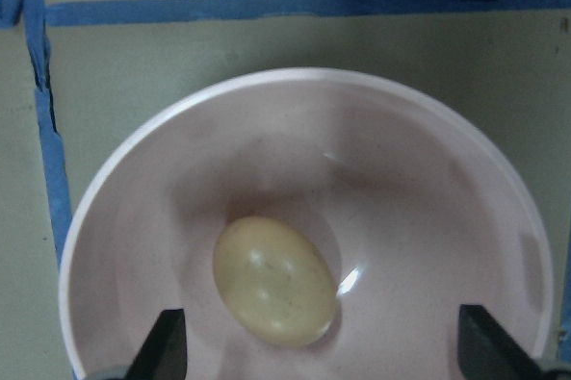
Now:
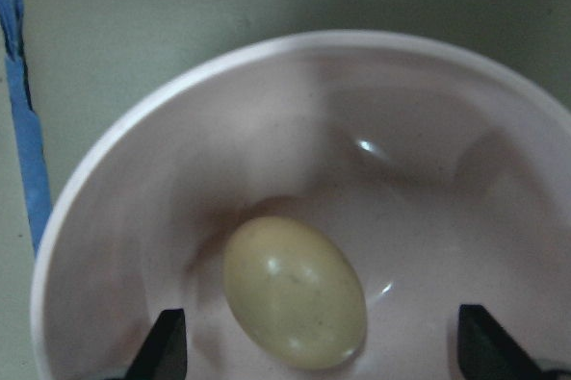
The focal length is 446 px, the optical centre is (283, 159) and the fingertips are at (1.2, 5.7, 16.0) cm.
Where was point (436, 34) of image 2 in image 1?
[394, 61]
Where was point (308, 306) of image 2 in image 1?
[288, 292]
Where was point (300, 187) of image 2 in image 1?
[281, 192]
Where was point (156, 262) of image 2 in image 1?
[159, 257]
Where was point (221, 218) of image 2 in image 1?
[213, 219]
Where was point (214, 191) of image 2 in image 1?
[207, 197]
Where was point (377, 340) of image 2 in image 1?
[350, 322]
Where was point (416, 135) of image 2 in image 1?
[376, 148]
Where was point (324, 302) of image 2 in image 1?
[301, 289]
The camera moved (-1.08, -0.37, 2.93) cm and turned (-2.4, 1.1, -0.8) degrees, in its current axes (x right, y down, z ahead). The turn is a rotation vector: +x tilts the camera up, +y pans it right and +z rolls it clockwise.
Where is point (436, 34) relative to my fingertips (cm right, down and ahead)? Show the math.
Match in image 1: (394, 61)
Lens distortion: small
Without the rotation = (394, 61) rotated by (2.4, -1.1, 0.8) degrees = (388, 43)
Parallax in x = 388 − 436 = -48 px
Pixels from centre = 388 − 283 = 105 px
Depth = (focal length × move right − pixels from centre × move ahead) ÷ parallax = (446 × (-1.08) − 105 × 2.93) ÷ (-48) = (-481.68 − 307.65) ÷ (-48) = -789.33 ÷ (-48) = 16.4 cm
Right of the camera = (x − centre x) × depth ÷ focal length = (436 − 283) × 16.4 ÷ 446 = 5.6 cm
Down from the camera = (y − centre y) × depth ÷ focal length = (34 − 159) × 16.4 ÷ 446 = -4.6 cm
Offset = (right, down, depth) − fingertips = (5.6, -4.6, 16.4) − (1.2, 5.7, 16.0) = (4.4, -10.3, 0.4) cm
If I closed now, would that point be between the fingertips? no
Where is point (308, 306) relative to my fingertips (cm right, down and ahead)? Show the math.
Match in image 1: (288, 292)
Lens distortion: small
Without the rotation = (288, 292) rotated by (2.4, -1.1, 0.8) degrees = (278, 272)
Parallax in y = 272 − 306 = -34 px
Pixels from centre = 272 − 159 = 113 px
Depth = (focal length × move down − pixels from centre × move ahead) ÷ parallax = (446 × (-0.37) − 113 × 2.93) ÷ (-34) = (-165.02 − 331.09) ÷ (-34) = -496.11 ÷ (-34) = 14.6 cm
Right of the camera = (x − centre x) × depth ÷ focal length = (308 − 283) × 14.6 ÷ 446 = 0.8 cm
Down from the camera = (y − centre y) × depth ÷ focal length = (306 − 159) × 14.6 ÷ 446 = 4.8 cm
Offset = (right, down, depth) − fingertips = (0.8, 4.8, 14.6) − (1.2, 5.7, 16.0) = (-0.4, -0.9, -1.4) cm
If I closed now, would that point be between the fingertips? maybe
